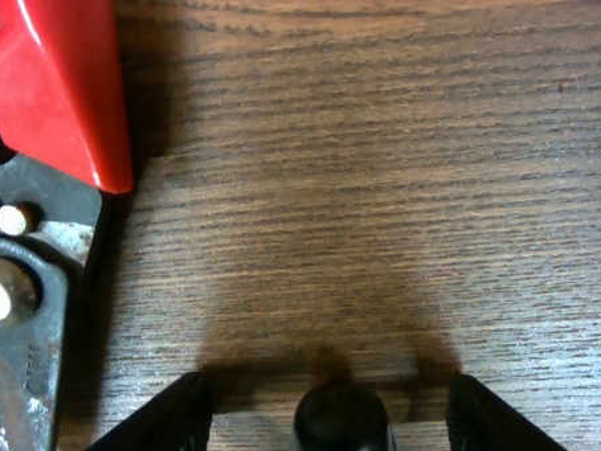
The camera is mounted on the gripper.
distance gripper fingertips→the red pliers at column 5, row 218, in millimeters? 70
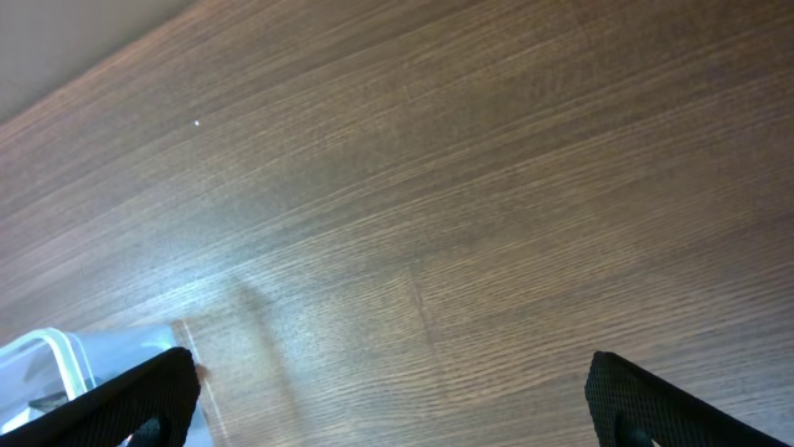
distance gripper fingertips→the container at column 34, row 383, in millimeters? 416
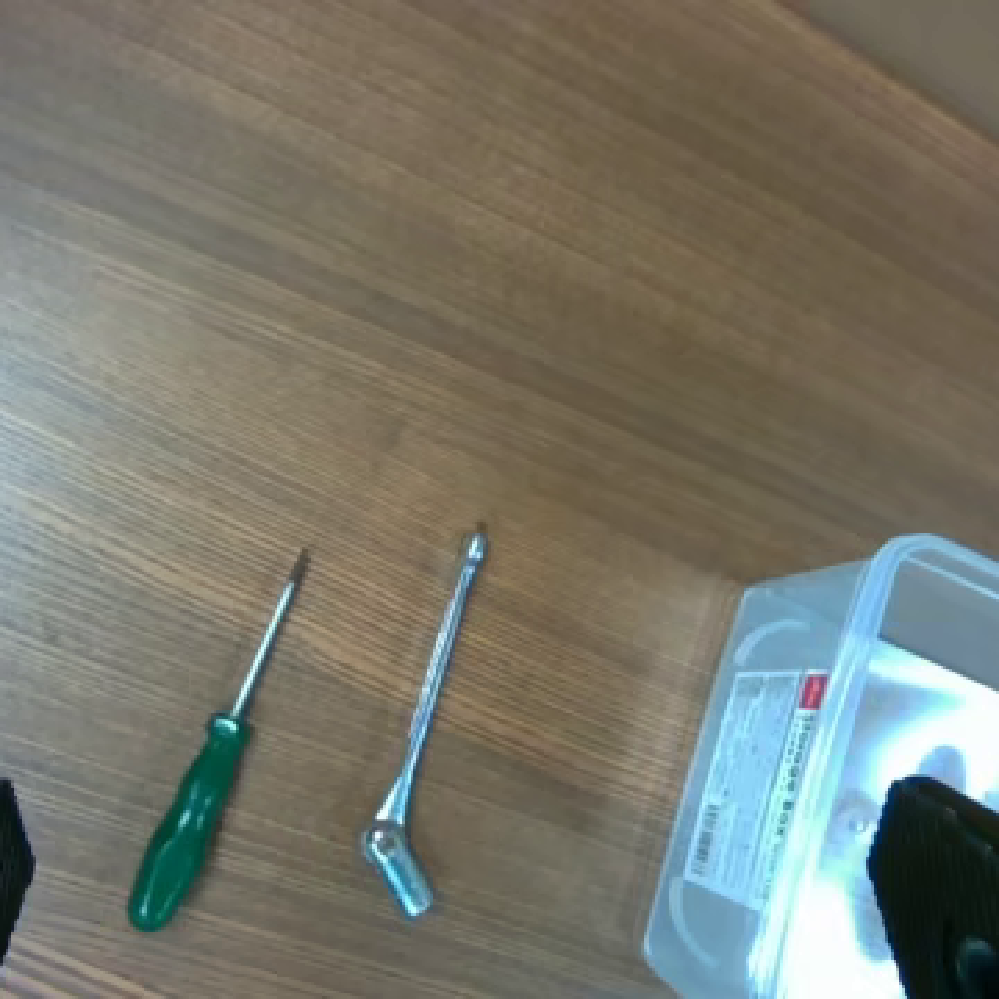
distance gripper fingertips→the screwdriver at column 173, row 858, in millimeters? 247
